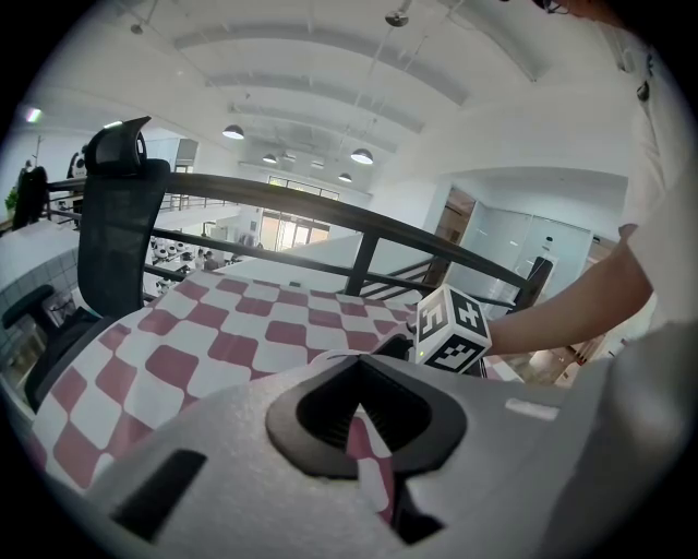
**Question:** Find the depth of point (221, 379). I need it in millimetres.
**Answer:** Roughly 190 millimetres from the viewpoint.

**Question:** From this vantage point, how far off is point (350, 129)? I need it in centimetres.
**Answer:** About 381.0 centimetres.

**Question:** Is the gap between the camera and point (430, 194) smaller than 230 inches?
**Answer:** yes

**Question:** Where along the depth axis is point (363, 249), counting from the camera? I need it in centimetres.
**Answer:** It's roughly 60.1 centimetres from the lens.

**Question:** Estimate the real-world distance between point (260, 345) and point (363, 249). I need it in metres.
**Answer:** They're about 0.454 metres apart.

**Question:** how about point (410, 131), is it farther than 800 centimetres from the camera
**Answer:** no

